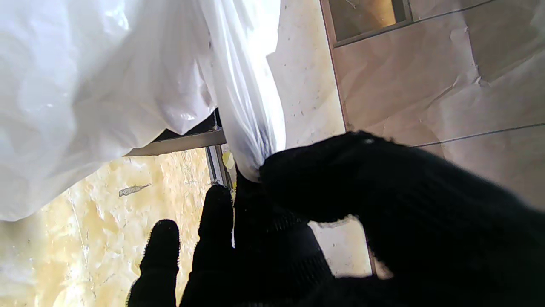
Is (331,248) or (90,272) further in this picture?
(331,248)

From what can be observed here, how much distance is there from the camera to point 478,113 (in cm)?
42.5

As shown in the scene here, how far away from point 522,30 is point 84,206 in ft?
2.276

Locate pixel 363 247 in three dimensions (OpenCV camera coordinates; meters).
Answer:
(0.228, 0.212, 0.520)

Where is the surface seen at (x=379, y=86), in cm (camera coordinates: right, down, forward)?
(23.4, -13.2, 46.3)

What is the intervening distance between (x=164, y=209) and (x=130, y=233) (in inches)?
2.78

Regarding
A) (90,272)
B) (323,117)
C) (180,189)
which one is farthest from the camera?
(323,117)

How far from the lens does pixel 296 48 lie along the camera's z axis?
0.511m

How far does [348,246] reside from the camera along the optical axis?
1.732 ft

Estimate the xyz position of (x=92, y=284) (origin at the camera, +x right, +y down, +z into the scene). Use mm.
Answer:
(-156, 121, 211)

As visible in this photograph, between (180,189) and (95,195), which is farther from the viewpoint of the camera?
(180,189)

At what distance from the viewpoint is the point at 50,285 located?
0.584ft

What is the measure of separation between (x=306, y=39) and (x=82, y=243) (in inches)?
20.12

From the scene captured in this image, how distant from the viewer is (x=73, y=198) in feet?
0.685

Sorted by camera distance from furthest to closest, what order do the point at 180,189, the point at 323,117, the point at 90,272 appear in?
the point at 323,117 > the point at 180,189 > the point at 90,272

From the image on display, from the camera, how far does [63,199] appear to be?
0.199m

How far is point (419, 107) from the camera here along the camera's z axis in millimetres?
449

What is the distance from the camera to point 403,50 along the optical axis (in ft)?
1.465

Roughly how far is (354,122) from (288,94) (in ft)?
0.506

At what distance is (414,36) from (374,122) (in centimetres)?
17.4

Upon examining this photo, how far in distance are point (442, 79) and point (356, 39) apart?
0.584ft

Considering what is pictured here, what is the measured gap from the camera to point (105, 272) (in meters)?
0.227

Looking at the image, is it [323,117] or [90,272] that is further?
[323,117]
